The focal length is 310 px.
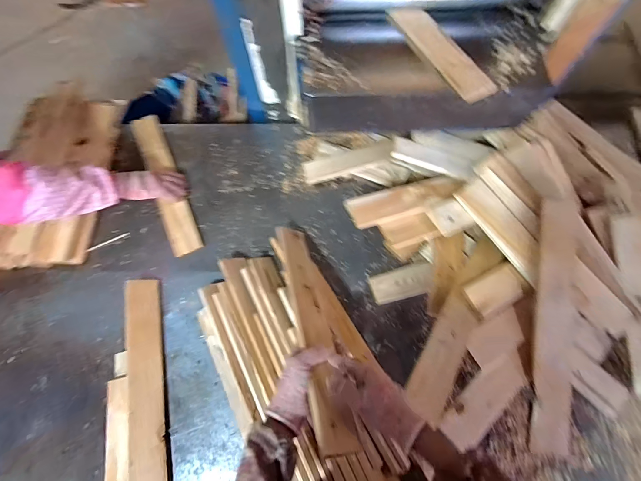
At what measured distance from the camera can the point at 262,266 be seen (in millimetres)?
756

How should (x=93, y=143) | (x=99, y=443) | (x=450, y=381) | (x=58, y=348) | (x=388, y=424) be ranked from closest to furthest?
(x=388, y=424) < (x=450, y=381) < (x=99, y=443) < (x=58, y=348) < (x=93, y=143)

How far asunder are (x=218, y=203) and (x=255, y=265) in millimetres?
242

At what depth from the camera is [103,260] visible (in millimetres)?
809

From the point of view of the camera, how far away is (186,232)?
814 mm

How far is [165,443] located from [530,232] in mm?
896

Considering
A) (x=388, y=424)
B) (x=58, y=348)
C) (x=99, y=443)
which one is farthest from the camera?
(x=58, y=348)

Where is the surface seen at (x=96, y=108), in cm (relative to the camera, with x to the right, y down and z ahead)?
(-67.6, -39.8, 92.3)

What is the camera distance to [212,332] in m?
0.703

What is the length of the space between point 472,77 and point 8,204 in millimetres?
970

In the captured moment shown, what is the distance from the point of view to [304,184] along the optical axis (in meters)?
0.868

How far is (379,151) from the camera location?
87.5cm

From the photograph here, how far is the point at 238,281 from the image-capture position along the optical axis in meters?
0.727

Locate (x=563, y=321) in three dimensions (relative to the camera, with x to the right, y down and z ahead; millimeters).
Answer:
(503, 167, 634)

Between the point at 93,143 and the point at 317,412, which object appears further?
the point at 93,143

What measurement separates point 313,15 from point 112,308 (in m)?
0.866

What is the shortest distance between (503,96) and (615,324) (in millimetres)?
528

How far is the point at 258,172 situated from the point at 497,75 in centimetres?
63.5

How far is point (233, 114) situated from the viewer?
125.4 cm

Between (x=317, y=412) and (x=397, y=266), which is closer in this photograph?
(x=317, y=412)

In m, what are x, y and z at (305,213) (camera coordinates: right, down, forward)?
(-0.042, -0.075, 0.841)

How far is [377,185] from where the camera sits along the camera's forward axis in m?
0.864

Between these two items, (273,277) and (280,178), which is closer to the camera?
(273,277)
